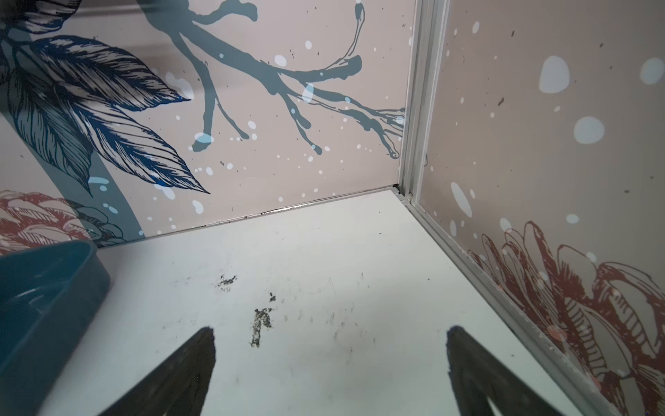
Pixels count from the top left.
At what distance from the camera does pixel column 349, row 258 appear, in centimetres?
36.9cm.
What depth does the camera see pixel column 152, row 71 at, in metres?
That's 0.358m.
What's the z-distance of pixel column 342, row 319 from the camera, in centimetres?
About 29.1cm from the camera.
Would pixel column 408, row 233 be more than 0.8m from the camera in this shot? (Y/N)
N
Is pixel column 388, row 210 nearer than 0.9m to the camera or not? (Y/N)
Y
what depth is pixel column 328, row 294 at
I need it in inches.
It's roughly 12.6in from the lens.
